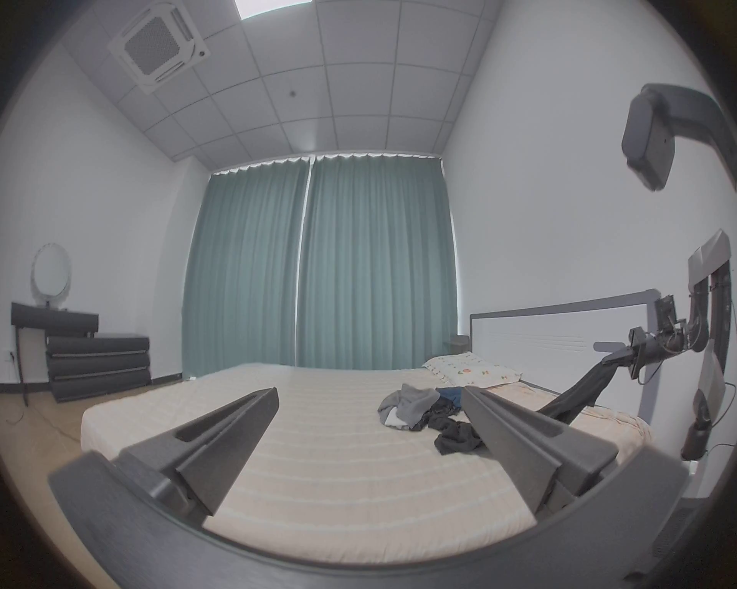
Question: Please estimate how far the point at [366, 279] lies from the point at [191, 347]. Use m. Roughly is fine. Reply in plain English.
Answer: Straight-line distance, the point at [366, 279] to the point at [191, 347]: 2.3 metres.

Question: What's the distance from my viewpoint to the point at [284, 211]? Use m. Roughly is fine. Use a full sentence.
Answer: The point at [284, 211] appears at a camera distance of 2.1 metres.

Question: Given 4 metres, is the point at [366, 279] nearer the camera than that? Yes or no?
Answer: yes

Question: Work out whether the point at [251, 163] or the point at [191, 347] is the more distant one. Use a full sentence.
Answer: Between the point at [251, 163] and the point at [191, 347], the object deeper in the scene is the point at [251, 163].

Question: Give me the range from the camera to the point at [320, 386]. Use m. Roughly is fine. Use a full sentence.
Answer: From the viewpoint of this photo, the point at [320, 386] is 1.2 metres away.

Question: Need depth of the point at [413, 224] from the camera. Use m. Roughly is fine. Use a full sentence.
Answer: The range from the camera to the point at [413, 224] is 2.1 metres.

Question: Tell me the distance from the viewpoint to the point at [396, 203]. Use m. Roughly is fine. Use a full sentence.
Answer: The range from the camera to the point at [396, 203] is 2.1 metres.

